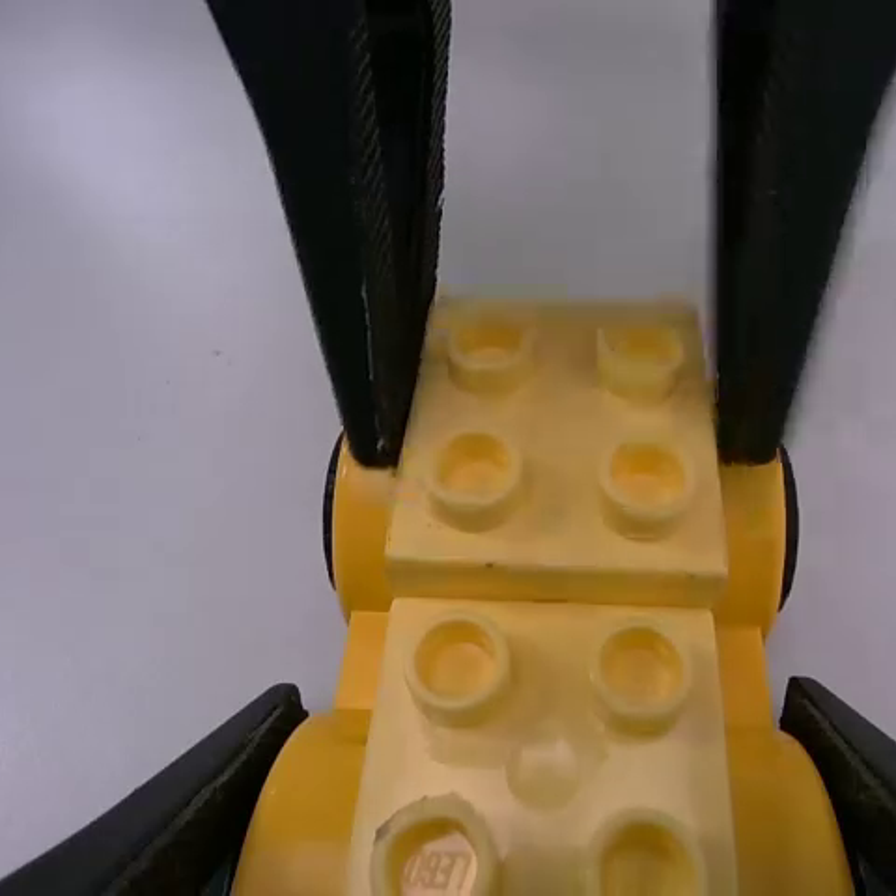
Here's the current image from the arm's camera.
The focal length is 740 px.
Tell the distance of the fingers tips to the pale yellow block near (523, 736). approx 0.033 metres
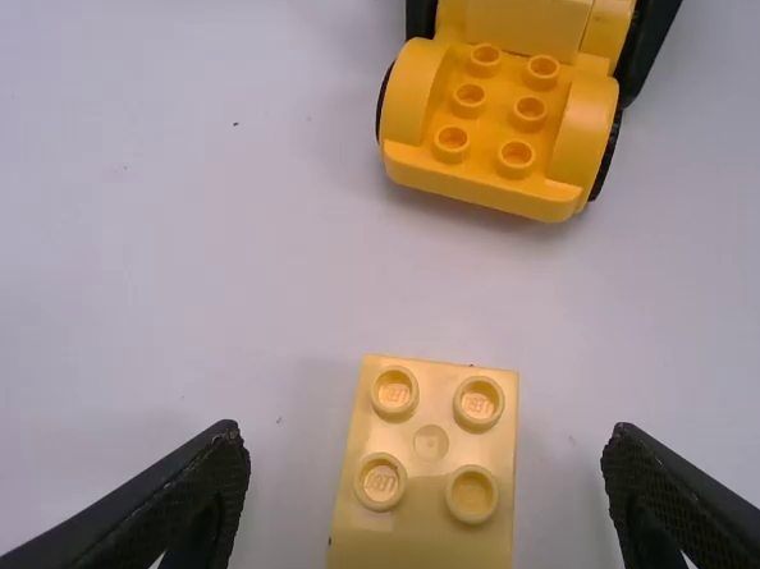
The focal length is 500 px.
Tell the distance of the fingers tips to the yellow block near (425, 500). approx 0.010 metres
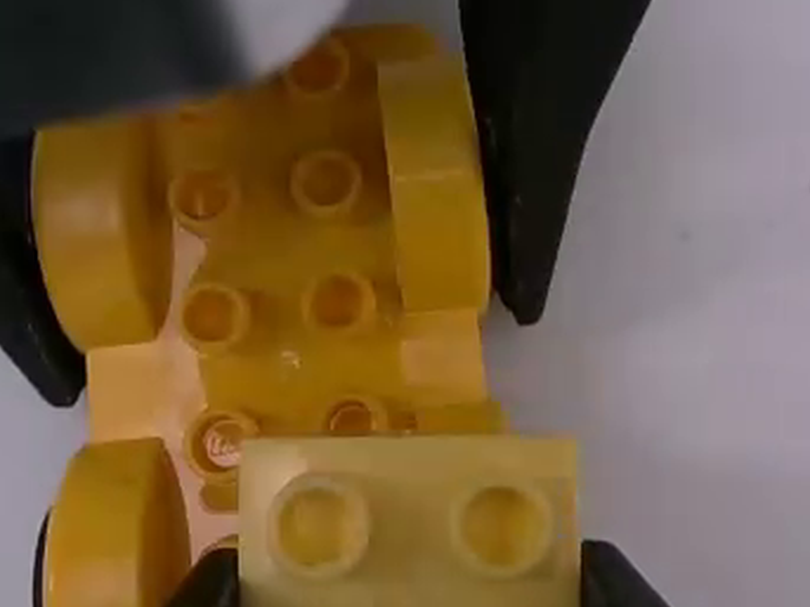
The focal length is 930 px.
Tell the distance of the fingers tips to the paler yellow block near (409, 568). approx 0.008 metres
